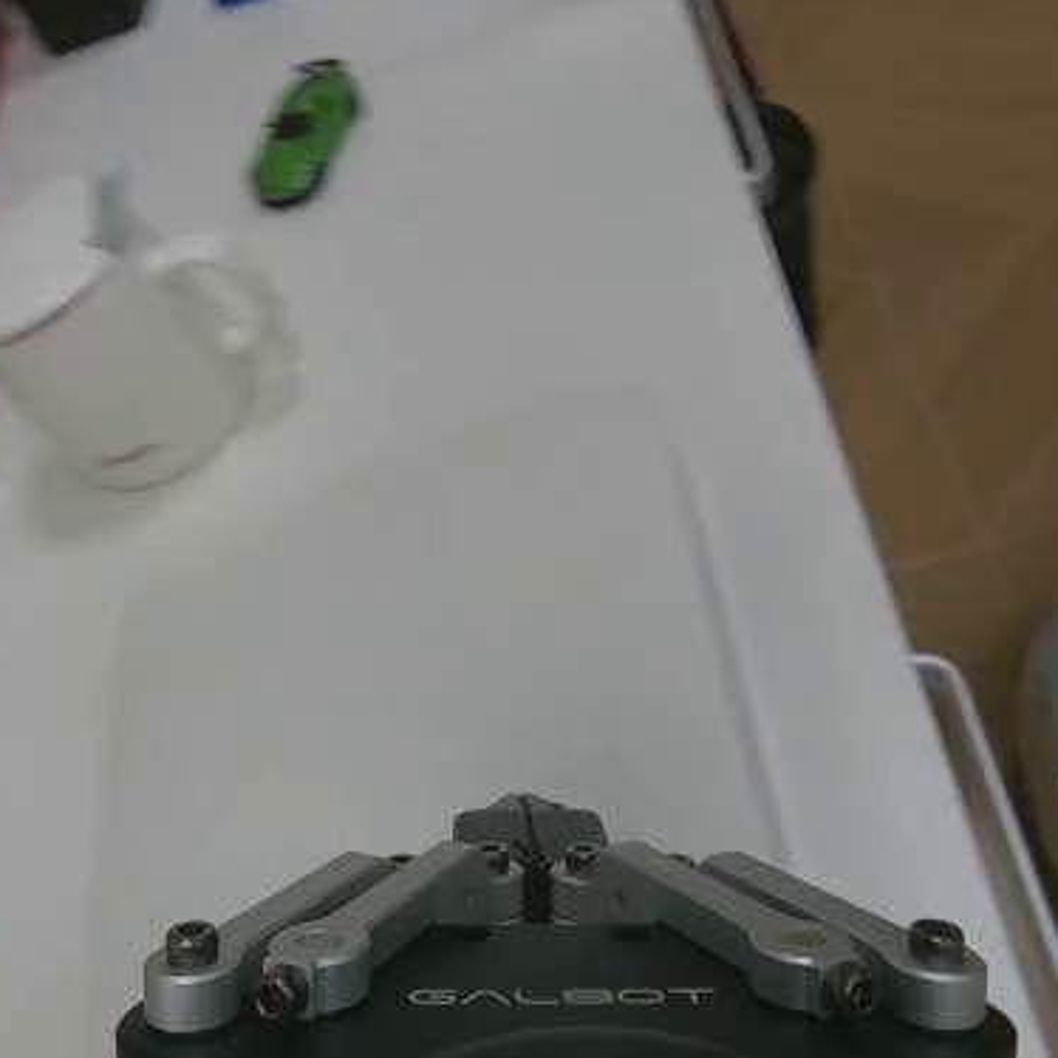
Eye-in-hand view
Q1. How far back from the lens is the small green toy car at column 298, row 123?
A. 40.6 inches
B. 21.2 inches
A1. B. 21.2 inches

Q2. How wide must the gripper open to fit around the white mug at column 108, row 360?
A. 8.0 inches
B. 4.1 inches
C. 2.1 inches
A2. B. 4.1 inches

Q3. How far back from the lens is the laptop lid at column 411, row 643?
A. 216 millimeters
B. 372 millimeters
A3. B. 372 millimeters

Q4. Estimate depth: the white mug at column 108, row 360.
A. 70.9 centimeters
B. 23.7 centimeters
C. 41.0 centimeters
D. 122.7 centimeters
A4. C. 41.0 centimeters

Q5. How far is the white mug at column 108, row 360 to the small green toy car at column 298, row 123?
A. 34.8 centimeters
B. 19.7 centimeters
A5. B. 19.7 centimeters

